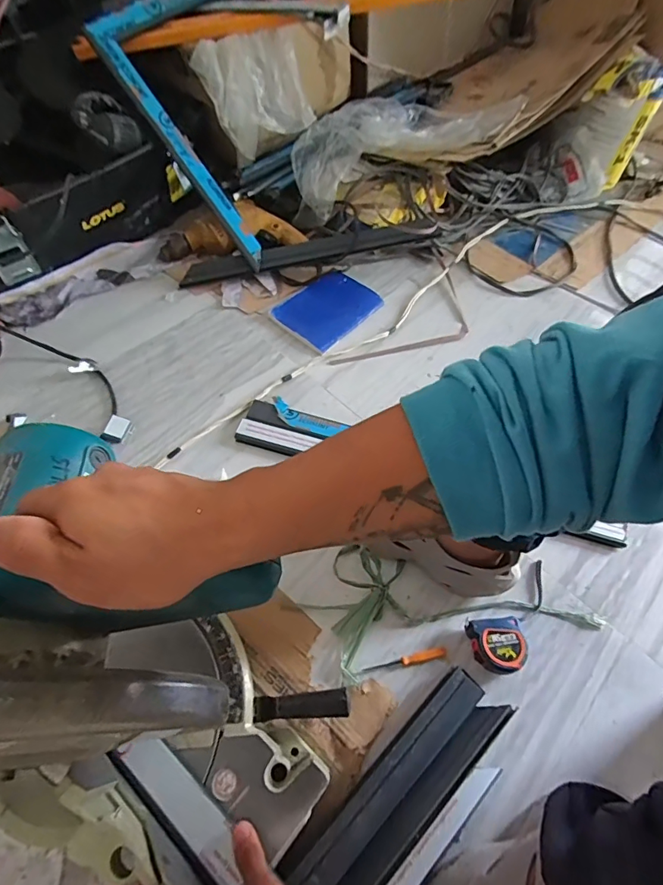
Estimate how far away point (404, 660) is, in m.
0.601
